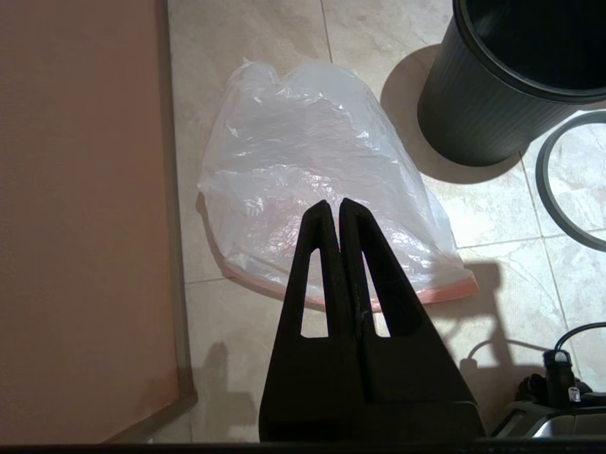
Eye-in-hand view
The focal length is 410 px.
1. What distance is the new bag at (304, 152) from the camera at?
approx. 56.1 centimetres
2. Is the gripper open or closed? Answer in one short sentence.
The gripper is closed or very nearly closed.
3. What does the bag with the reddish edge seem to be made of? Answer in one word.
Plastic
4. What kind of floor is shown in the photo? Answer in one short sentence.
It is a light-coloured tile floor.
5. Estimate the camera's range to the spot at (64, 144).
approx. 37.2 centimetres
